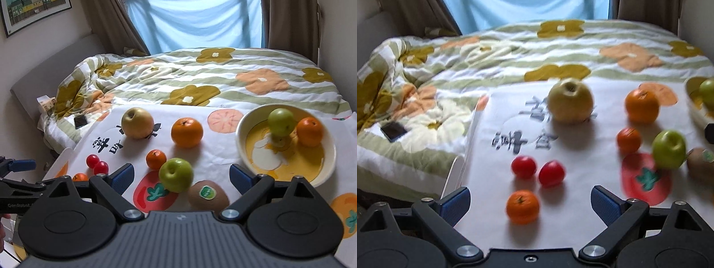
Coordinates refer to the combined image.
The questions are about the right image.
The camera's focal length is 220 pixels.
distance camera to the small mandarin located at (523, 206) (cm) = 22.2
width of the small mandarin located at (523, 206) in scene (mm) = 38
